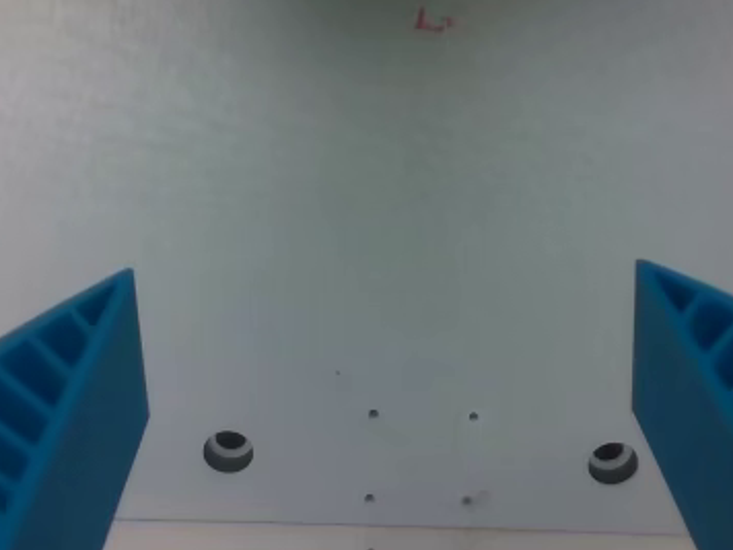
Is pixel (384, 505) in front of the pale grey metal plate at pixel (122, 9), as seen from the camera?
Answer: No
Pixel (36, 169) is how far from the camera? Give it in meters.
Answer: 0.345 meters from the camera.
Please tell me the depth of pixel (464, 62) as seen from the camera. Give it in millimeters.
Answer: Depth: 334 millimeters.
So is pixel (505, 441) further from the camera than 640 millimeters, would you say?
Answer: No
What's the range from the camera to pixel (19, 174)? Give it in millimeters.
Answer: Close to 346 millimeters.
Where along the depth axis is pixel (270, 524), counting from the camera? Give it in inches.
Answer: Looks like 15.7 inches.
